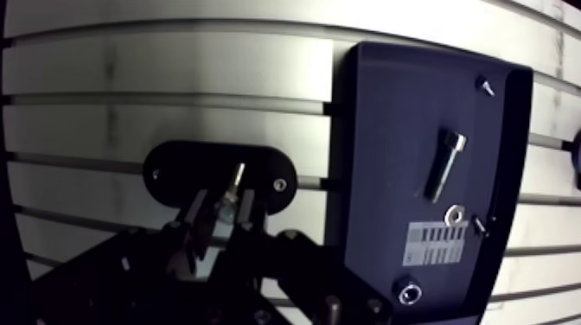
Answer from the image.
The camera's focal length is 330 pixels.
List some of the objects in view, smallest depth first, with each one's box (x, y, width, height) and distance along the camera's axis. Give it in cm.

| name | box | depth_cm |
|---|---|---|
| small metal screw | [367, 299, 15, 15] | 9.2 |
| black oval plate | [143, 141, 154, 73] | 20.7 |
| silver metal nut | [444, 205, 21, 21] | 21.9 |

